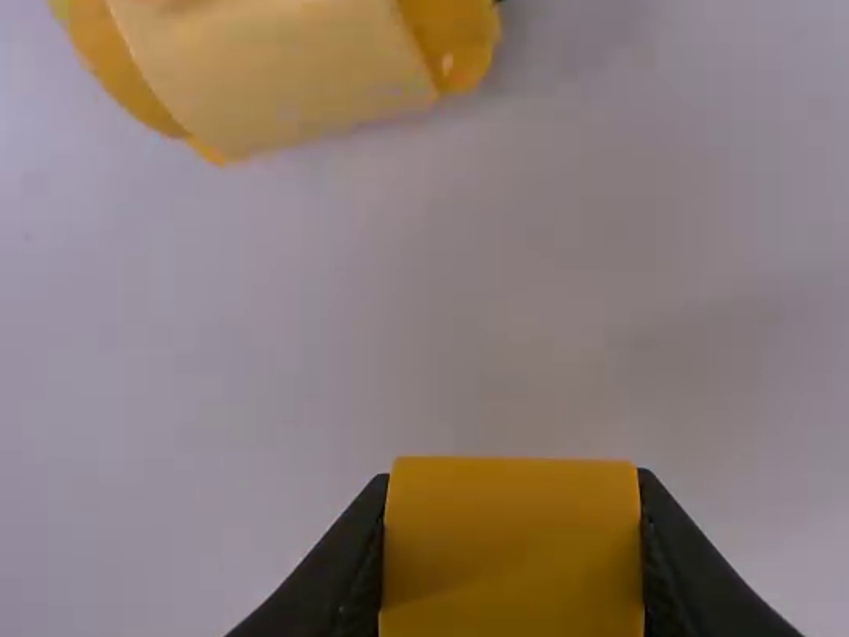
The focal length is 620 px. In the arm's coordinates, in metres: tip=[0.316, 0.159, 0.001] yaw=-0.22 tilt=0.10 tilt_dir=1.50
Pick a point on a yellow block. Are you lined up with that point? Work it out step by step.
Yellow block: at (510, 556)
Going straight down, the gripper lands at: (510, 507)
Gap right in the picture ≈ 0.000 m
Gap up in the picture ≈ 0.007 m, after correcting for the viewing angle (in raw pixels, the point is below the landing spot)
Picture right, in the arm's axes = (cos(yaw), sin(yaw)) = (cos(-0.22), sin(-0.22)) = (0.976, -0.218)
Picture up, in the arm's axes = (-sin(yaw), cos(yaw)) = (0.218, 0.976)
Move = gap right * picture right + gap up * picture up = 0.000 * (0.976, -0.218) + 0.007 * (0.218, 0.976) = (0.002, 0.007) m
Target = tip + move = (0.316, 0.159) + (0.002, 0.007) = (0.318, 0.166) m
Distance to move = sqrt(0.002^2 + 0.007^2) = 0.007 m
Lined up (within 0.02 m)? 0.007 < 0.02, so yes
